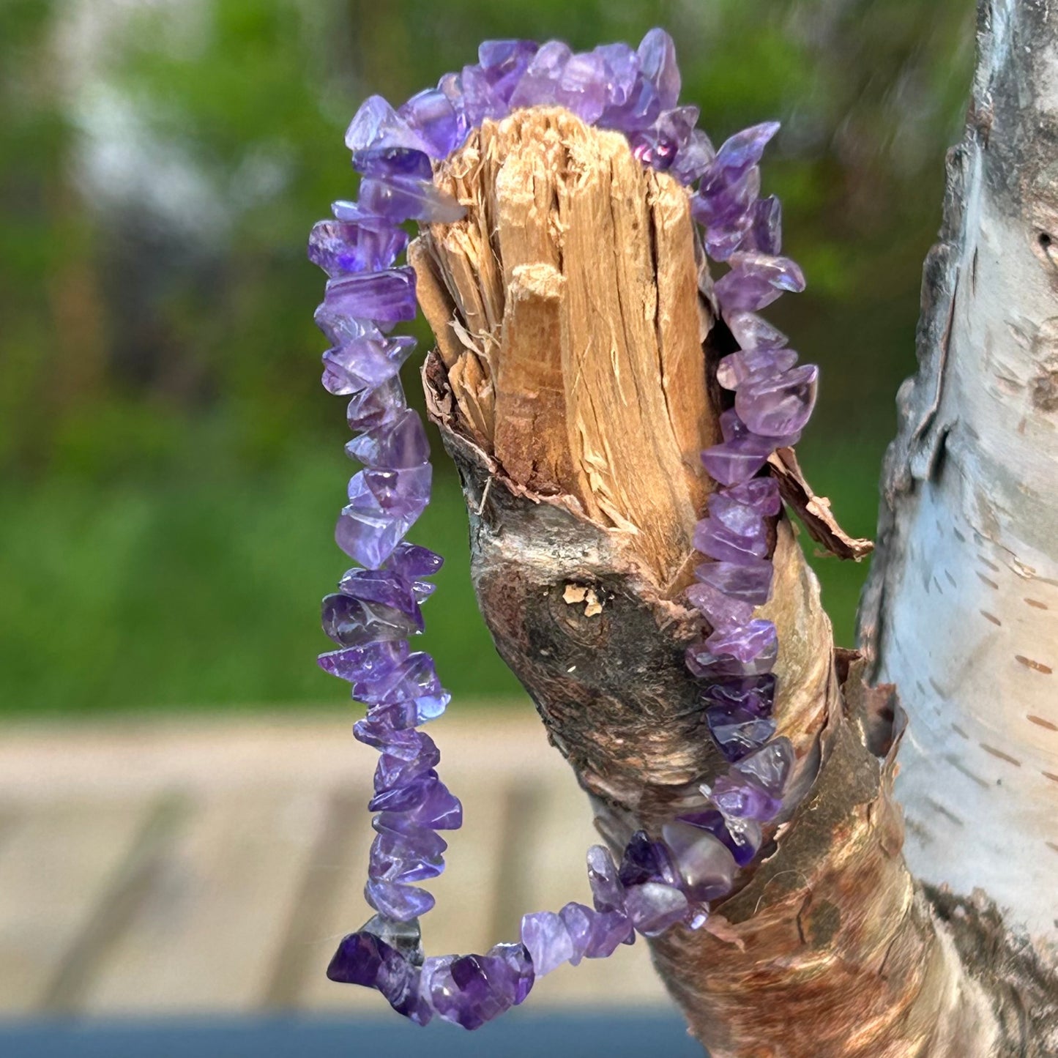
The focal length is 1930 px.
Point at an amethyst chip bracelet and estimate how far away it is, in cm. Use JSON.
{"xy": [405, 496], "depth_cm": 16.8}
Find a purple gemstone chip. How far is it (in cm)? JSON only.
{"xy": [354, 245], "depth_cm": 16.5}
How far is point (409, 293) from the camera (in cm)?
16.1
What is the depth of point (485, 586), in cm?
15.8
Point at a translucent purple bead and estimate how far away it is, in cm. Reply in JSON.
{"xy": [408, 201], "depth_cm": 15.6}
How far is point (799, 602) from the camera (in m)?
0.17
